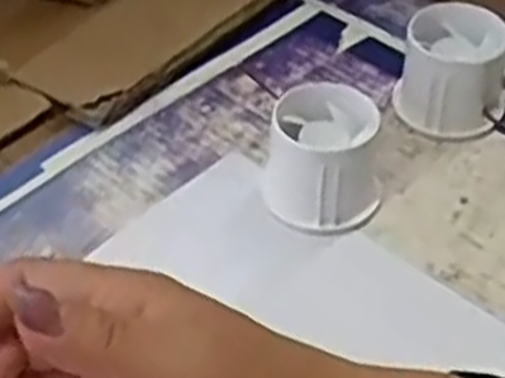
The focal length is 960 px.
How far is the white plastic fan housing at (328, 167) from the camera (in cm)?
46.2
